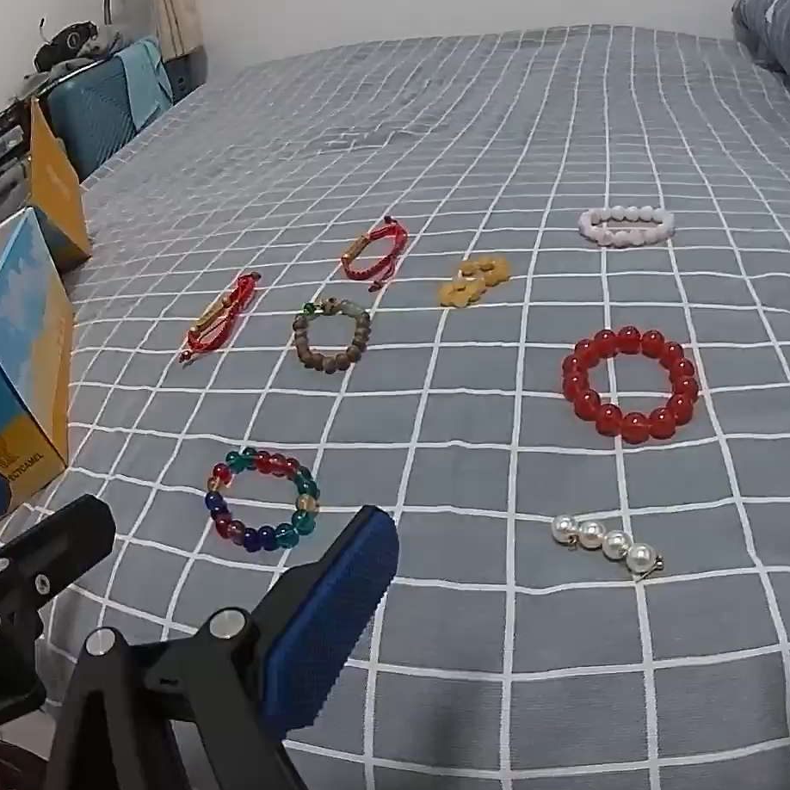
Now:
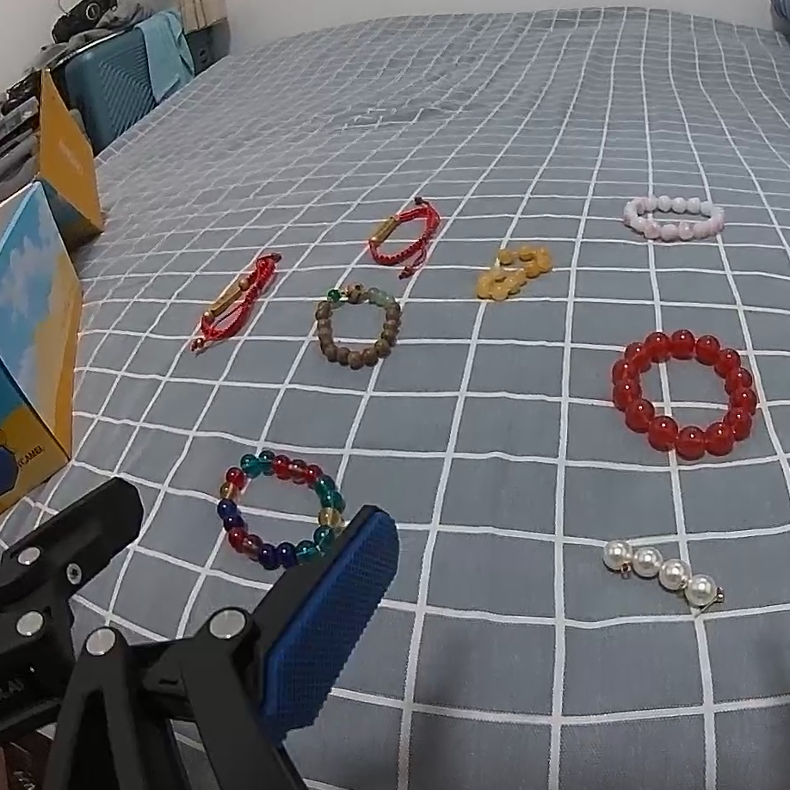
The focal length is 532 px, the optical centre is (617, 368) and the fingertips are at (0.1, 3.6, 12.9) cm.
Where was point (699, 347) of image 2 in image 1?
[644, 342]
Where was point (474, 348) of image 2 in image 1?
[437, 350]
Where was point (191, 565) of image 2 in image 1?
[180, 551]
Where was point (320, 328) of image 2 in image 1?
[297, 338]
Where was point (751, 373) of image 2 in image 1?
[694, 363]
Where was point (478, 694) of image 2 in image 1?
[436, 654]
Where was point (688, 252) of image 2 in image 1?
[639, 256]
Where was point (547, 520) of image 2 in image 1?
[501, 499]
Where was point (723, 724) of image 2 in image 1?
[662, 679]
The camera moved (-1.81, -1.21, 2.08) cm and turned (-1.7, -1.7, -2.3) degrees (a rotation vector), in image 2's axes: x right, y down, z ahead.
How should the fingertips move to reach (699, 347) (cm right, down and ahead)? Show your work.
Match in image 1: (644, 342)
Lens distortion: small
Without the rotation = (644, 342) rotated by (1.7, 1.7, 2.3) degrees = (661, 328)
Shift in x = 661 - 699 = -38 px
Pixels from centre = 661 - 617 = 44 px
Depth = (focal length * move right - pixels from centre * move ahead) / shift = (532 * (-1.81) - 44 * 2.08) / (-38) = (-962.92 - 91.52) / (-38) = -1054.44 / (-38) = 27.7 cm
Right of the camera = (x - centre x) * depth / focal length = (699 - 617) * 27.7 / 532 = 4.3 cm
Down from the camera = (y - centre y) * depth / focal length = (347 - 368) * 27.7 / 532 = -1.1 cm
From the fingertips = (right, down, depth) - fingertips = (4.3, -1.1, 27.7) - (0.1, 3.6, 12.9) = (4.2, -4.7, 14.8) cm
Is that point where the fingertips would close? no
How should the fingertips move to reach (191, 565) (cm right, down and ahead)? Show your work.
Match in image 1: (180, 551)
Lens distortion: too large to triangulate
Depth: about 15.7 cm
Right of the camera: about -17.8 cm
Down from the camera: about 8.3 cm
From the fingertips = (right, down, depth) - fingertips = (-17.8, 8.3, 15.7) - (0.1, 3.6, 12.9) = (-17.9, 4.7, 2.8) cm
Is that point where the fingertips would close? no
